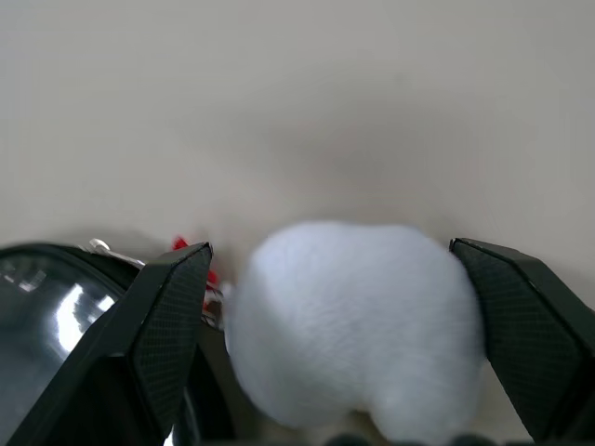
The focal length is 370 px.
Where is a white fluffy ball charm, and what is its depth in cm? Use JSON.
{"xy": [354, 325], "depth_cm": 7.8}
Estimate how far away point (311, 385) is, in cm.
7.8
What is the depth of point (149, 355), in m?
0.063
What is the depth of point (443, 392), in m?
0.075
